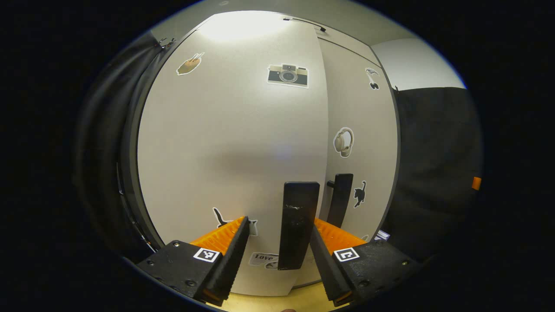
Input: Estimate the distance that separates the surface at column 195, row 118 and the surface at column 249, row 134.
Output: Roughly 65 millimeters.
Input: Let me know the depth of the surface at column 249, row 134.
Output: 133 millimeters or so.
Input: Distance, the surface at column 238, row 205 to the surface at column 168, row 163?
Output: Approximately 100 millimeters.
